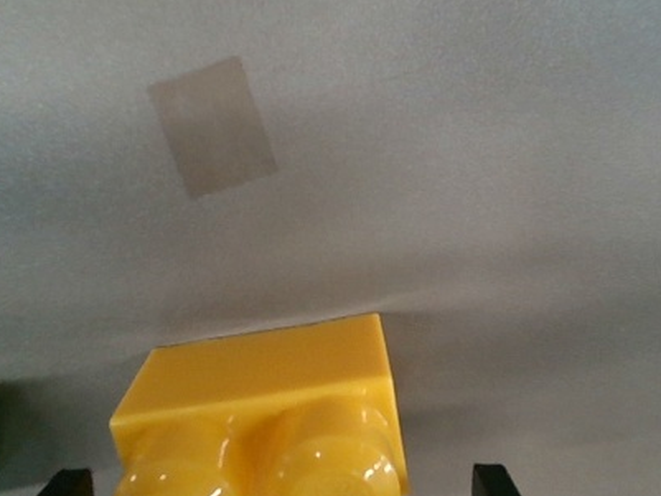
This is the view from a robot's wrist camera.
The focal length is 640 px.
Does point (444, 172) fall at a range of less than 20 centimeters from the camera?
yep
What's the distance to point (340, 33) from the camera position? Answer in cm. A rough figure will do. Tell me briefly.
The z-distance from the camera to point (340, 33) is 15 centimeters.
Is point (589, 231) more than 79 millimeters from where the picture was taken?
yep
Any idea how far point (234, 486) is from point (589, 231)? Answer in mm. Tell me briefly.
In the real scene, point (234, 486) and point (589, 231) are separated by 108 millimeters, point to point.
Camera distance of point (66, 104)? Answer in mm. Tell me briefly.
In camera coordinates, point (66, 104) has a depth of 154 millimeters.
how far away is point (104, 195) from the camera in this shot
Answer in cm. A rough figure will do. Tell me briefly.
From where the picture was taken, point (104, 195) is about 16 centimeters away.
